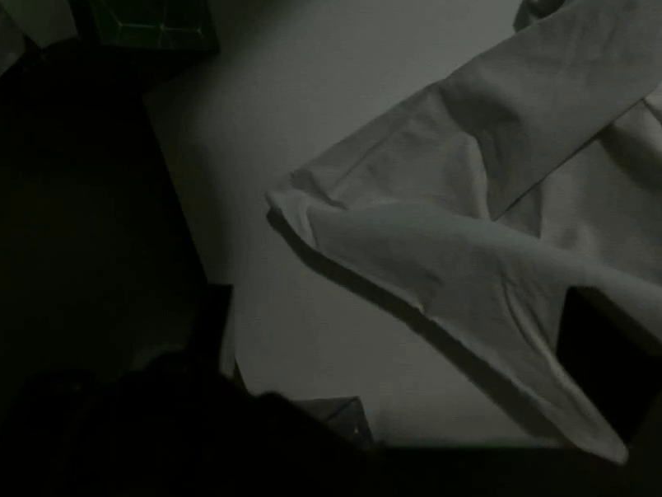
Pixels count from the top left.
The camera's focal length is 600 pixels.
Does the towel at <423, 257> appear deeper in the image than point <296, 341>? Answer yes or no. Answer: No.
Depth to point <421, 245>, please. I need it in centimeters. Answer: 43.3 cm.
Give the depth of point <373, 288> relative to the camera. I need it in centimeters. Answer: 51.1 cm.
